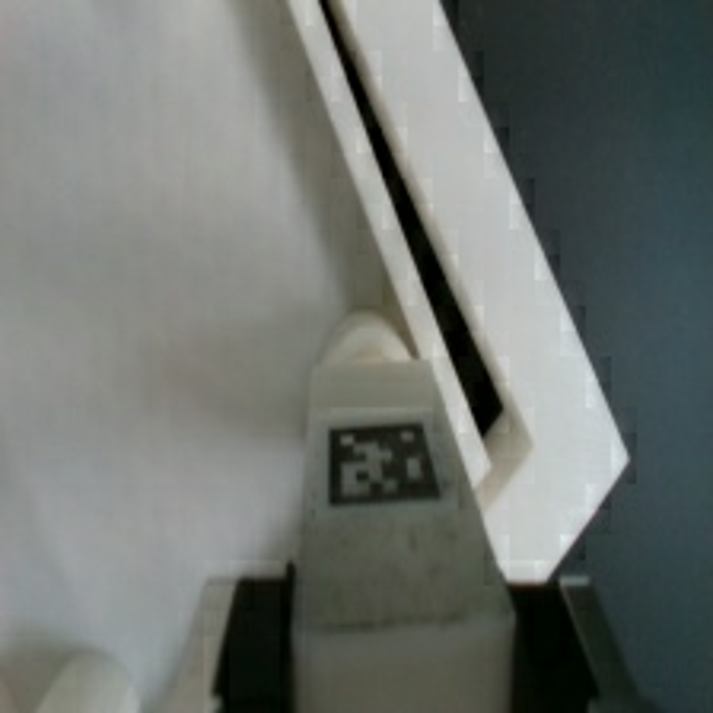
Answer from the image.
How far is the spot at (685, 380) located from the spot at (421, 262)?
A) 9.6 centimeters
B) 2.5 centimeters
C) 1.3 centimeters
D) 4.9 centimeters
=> A)
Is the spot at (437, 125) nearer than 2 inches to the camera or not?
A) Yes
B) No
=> B)
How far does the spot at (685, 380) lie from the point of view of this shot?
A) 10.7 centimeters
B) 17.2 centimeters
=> B)
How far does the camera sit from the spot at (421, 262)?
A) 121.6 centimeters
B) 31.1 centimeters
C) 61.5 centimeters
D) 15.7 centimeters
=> D)
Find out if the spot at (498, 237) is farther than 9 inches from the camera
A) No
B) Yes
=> A)
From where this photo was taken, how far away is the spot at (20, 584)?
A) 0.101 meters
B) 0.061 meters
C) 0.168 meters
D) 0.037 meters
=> C)
